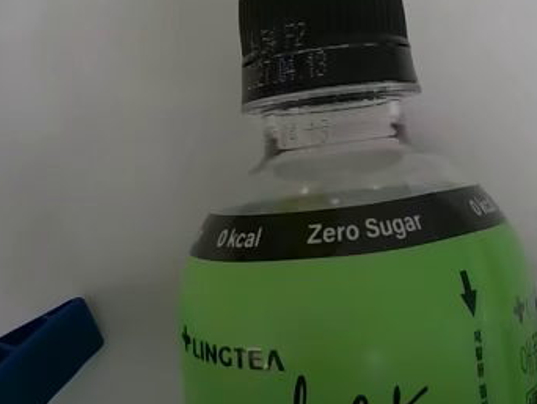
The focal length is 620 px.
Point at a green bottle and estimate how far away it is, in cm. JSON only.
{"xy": [361, 367], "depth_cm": 8.2}
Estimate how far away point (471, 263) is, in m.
0.089
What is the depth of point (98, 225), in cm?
13.9
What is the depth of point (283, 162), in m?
0.104
